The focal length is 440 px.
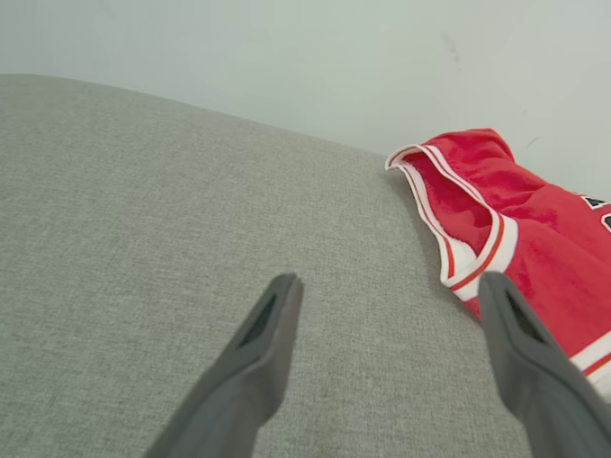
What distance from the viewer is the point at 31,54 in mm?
605

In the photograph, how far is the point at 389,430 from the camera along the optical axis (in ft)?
0.604

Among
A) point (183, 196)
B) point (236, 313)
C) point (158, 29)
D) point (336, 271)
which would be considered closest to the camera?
point (236, 313)

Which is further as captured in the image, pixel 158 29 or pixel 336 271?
pixel 158 29

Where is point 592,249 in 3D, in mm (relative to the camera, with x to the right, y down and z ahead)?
(181, 14, 259)

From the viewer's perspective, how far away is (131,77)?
60.6cm

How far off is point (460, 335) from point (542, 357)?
16.5 cm

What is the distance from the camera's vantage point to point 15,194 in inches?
10.44

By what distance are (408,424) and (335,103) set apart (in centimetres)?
47.5

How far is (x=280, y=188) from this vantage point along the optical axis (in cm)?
31.3

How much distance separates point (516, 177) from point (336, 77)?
32.3cm

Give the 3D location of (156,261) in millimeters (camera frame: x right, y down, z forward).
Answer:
(-74, 16, 237)

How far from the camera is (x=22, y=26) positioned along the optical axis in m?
0.585

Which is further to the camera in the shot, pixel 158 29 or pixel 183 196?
pixel 158 29

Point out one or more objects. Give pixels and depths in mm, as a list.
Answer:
- garment [587,268]: 240 mm

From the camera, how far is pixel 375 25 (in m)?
0.528

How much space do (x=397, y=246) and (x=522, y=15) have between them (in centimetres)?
40.1

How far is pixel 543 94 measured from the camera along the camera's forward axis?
21.54 inches
